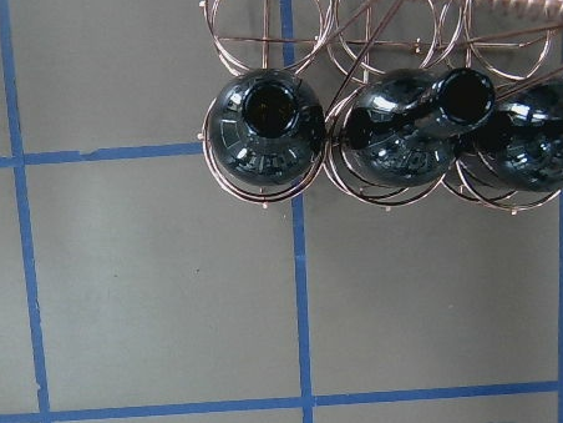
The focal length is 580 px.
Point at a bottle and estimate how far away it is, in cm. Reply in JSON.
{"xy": [265, 127], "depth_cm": 25.3}
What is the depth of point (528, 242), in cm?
52.0
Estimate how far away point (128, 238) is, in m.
0.52
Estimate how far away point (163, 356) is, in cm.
53.3
